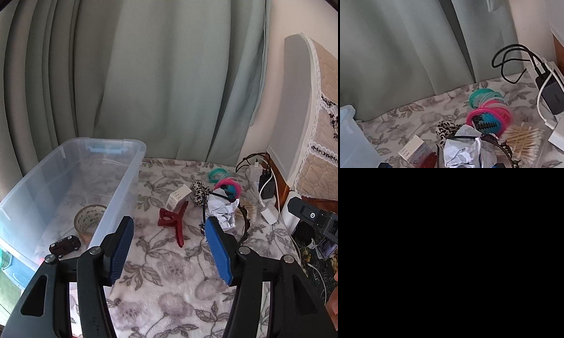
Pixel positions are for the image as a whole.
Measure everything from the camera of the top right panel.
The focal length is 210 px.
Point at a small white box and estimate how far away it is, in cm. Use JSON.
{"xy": [414, 149], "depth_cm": 34.4}
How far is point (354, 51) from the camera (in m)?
0.470
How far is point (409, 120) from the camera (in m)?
0.543
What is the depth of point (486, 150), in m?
0.310
